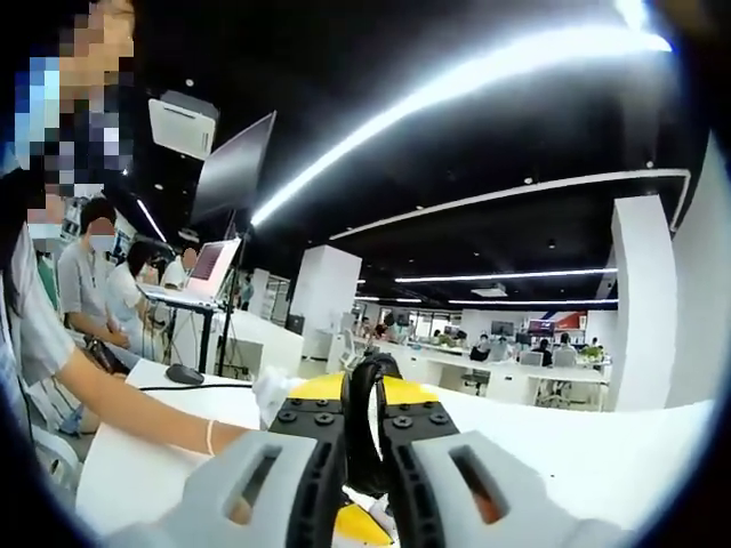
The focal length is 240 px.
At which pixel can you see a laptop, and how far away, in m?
(214, 263), 0.803 m

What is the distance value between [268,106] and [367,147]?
1242 millimetres

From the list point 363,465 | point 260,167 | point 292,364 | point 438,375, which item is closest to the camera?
point 363,465

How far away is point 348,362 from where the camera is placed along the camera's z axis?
10.655 feet

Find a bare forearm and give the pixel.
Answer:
[137, 417]

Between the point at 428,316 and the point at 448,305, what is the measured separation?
1.559 feet

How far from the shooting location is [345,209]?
394.6cm

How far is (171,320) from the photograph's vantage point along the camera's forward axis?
4.974 ft

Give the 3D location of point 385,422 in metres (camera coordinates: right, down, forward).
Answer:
(0.007, 0.050, 0.068)

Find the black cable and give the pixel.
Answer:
[363, 421]

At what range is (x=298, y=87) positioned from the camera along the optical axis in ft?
5.86

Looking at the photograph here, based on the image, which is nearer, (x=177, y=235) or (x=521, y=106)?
(x=521, y=106)

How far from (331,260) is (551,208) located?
4.20 meters

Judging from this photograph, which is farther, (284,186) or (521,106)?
(284,186)

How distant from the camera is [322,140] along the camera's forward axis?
2521mm

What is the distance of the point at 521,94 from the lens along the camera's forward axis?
4.134 feet

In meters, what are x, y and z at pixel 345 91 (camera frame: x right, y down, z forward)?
(-0.182, -1.699, 1.811)

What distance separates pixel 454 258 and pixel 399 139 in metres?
2.90

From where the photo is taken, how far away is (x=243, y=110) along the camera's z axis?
81.36 inches

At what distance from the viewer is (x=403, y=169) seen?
2719 mm

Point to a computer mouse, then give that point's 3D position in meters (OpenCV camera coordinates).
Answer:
(183, 373), at (-0.424, 0.240, 0.406)

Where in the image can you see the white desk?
[594,457]
